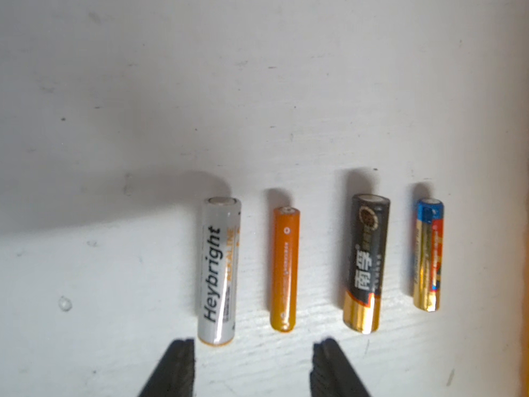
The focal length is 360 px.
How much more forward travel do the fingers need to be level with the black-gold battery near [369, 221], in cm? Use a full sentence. Along the gripper's pointing direction, the black-gold battery near [369, 221] lies ahead of the fingertips by 4.5 centimeters.
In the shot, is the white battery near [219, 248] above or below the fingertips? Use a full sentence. In the shot, the white battery near [219, 248] is above the fingertips.
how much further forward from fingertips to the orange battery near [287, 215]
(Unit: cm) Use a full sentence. The approach-axis offset between the TCP and the orange battery near [287, 215] is 4.5 centimeters.
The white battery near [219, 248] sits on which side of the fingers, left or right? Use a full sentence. Horizontally, the white battery near [219, 248] is offset from the gripper to the left.
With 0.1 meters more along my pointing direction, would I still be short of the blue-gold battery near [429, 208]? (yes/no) no
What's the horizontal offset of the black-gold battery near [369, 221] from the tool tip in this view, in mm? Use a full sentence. The left/right gap between the gripper fingers and the black-gold battery near [369, 221] measures 42 millimeters to the right.
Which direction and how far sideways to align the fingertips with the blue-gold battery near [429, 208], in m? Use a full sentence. The horizontal offset in the image from the tool tip to the blue-gold battery near [429, 208] is 0.068 meters to the right.
